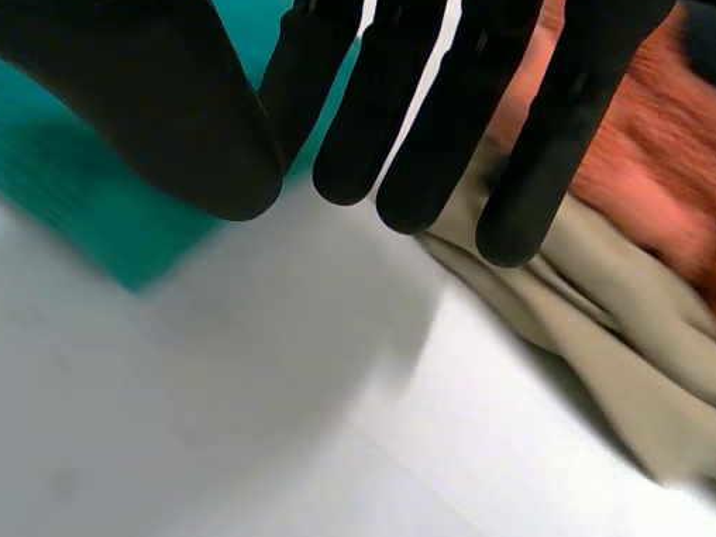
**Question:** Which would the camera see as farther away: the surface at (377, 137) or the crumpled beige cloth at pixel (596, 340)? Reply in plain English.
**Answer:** Between the surface at (377, 137) and the crumpled beige cloth at pixel (596, 340), the object deeper in the scene is the crumpled beige cloth at pixel (596, 340).

